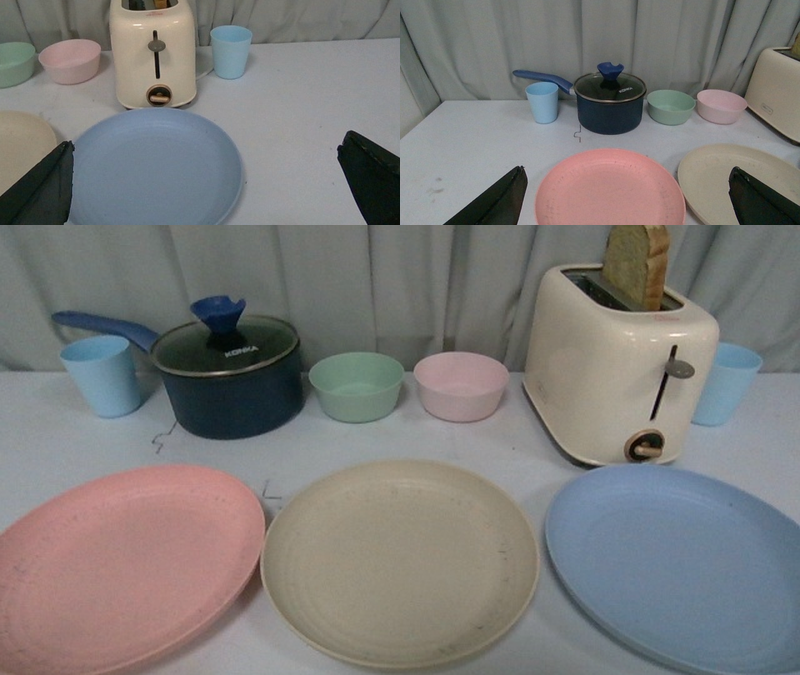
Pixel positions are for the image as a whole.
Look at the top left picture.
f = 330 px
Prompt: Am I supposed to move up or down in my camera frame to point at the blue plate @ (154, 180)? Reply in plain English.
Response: In the camera picture, the jaws need to travel toward the blue plate @ (154, 180) by going down.

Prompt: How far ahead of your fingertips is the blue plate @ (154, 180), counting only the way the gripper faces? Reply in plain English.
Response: Moving straight along its axis, the tool tip reaches the level of the blue plate @ (154, 180) after 210 millimeters.

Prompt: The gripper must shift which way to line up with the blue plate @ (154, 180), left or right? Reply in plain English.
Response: Measured against the claw, the blue plate @ (154, 180) lies left.

